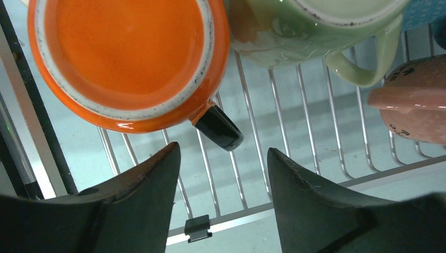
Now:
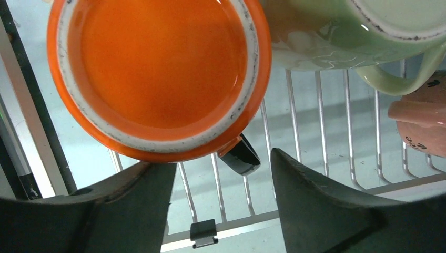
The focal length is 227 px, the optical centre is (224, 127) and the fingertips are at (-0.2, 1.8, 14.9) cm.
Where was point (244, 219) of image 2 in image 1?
[237, 213]
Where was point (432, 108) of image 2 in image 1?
[407, 92]
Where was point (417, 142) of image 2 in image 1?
[401, 128]
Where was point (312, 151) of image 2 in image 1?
[303, 146]
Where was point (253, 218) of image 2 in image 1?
[246, 211]
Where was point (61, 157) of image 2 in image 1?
[63, 165]
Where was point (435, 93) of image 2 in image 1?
[410, 79]
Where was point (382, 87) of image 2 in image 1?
[353, 79]
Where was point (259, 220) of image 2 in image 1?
[251, 212]
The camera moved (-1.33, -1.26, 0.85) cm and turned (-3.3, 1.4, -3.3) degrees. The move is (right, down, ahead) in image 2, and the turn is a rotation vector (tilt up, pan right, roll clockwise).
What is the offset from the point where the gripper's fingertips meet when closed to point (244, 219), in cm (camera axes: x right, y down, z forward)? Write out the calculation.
Same point in image 1: (237, 213)
Lens distortion: small
Without the rotation = (237, 213) rotated by (3.3, -1.4, 3.3) degrees = (227, 199)
Parallax in y = 199 − 219 = -20 px
Pixels from centre = 199 − 127 = 72 px
Depth = (focal length × move down − pixels from centre × move ahead) ÷ parallax = (227 × (-1.26) − 72 × 0.85) ÷ (-20) = (-286.02 − 61.2) ÷ (-20) = -347.22 ÷ (-20) = 17.4 cm
Right of the camera = (x − centre x) × depth ÷ focal length = (244 − 224) × 17.4 ÷ 227 = 1.5 cm
Down from the camera = (y − centre y) × depth ÷ focal length = (219 − 127) × 17.4 ÷ 227 = 7.1 cm
From the fingertips = (right, down, depth) − fingertips = (1.5, 7.1, 17.4) − (-0.2, 1.8, 14.9) = (1.7, 5.3, 2.5) cm
Would closing now pinch that exact spot? no
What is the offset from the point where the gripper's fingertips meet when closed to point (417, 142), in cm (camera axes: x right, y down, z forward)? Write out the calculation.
Same point in image 1: (401, 128)
Lens distortion: small
Without the rotation = (401, 128) rotated by (3.3, -1.4, 3.3) degrees = (392, 125)
Parallax in x = 392 − 417 = -25 px
Pixels from centre = 392 − 224 = 168 px
Depth = (focal length × move right − pixels from centre × move ahead) ÷ parallax = (227 × (-1.33) − 168 × 0.85) ÷ (-25) = (-301.91 − 142.8) ÷ (-25) = -444.71 ÷ (-25) = 17.8 cm
Right of the camera ≈ 15.4 cm
Down from the camera ≈ 1.2 cm
From the fingertips = (right, down, depth) − fingertips = (15.4, 1.2, 17.8) − (-0.2, 1.8, 14.9) = (15.6, -0.6, 2.9) cm
Would closing now pinch that exact spot? no
